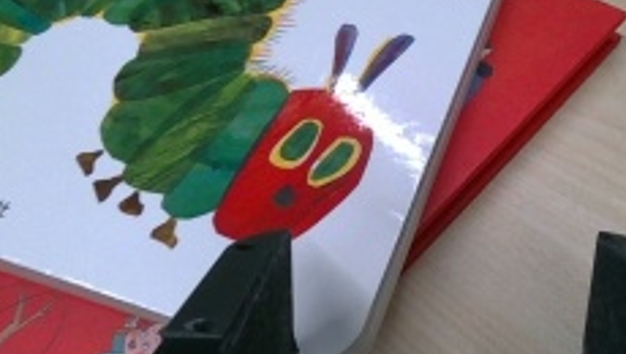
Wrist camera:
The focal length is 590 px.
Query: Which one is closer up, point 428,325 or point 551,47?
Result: point 428,325
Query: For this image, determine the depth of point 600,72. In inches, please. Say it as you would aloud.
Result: six inches
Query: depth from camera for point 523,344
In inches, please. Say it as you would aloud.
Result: five inches
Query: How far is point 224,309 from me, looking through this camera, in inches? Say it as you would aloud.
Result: three inches
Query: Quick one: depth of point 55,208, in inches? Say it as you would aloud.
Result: five inches
